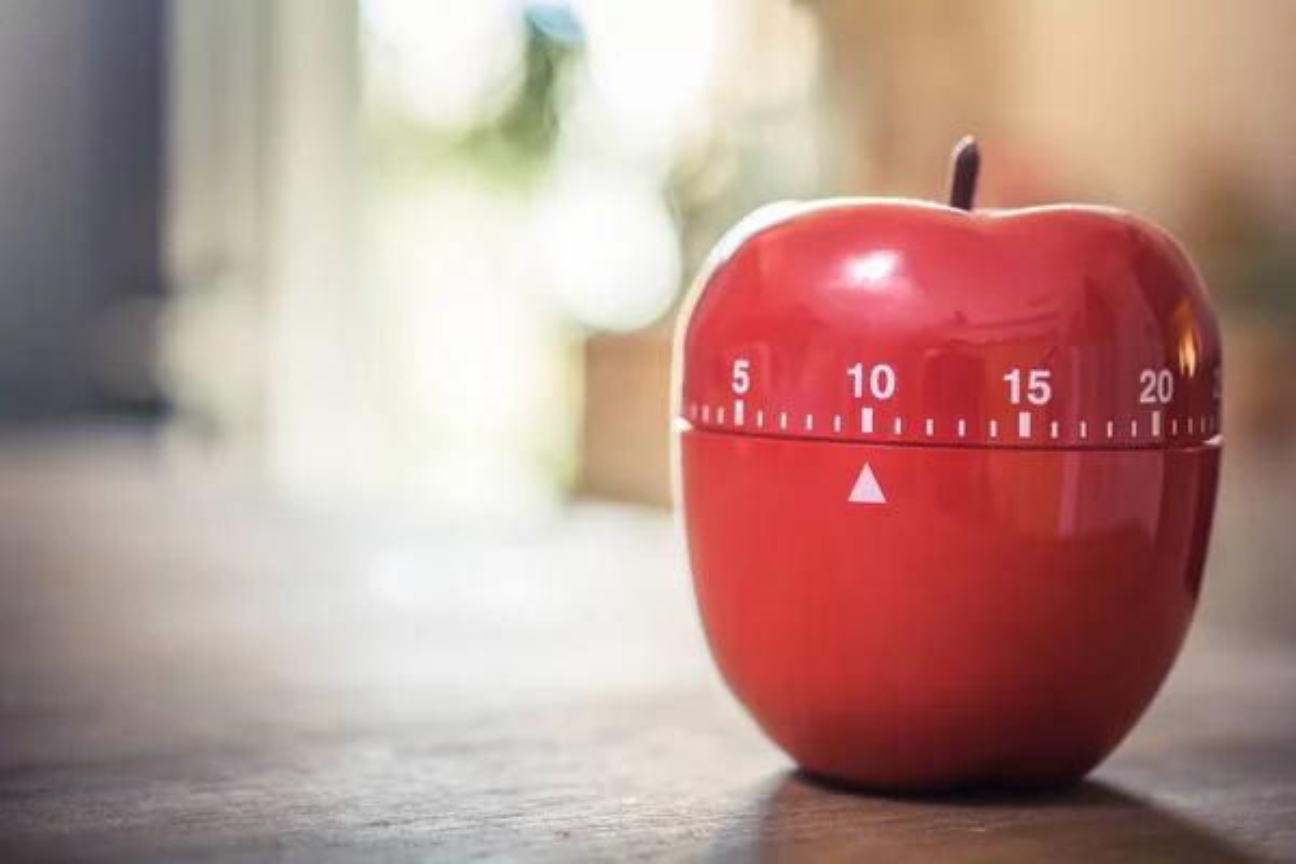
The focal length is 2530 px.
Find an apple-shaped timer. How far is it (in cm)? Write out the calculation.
Location: (945, 482)
Endpoints: (945, 787), (964, 145)
Span in pixels = sqrt((964 - 945)^2 + (787 - 145)^2) = 642 px
Real span ≈ 7.4 cm
Depth = focal length * real span / span in pixels = 2530 * 7.4 / 642 = 29.2 cm
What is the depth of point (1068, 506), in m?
0.286
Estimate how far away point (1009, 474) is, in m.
0.285
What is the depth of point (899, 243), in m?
0.292
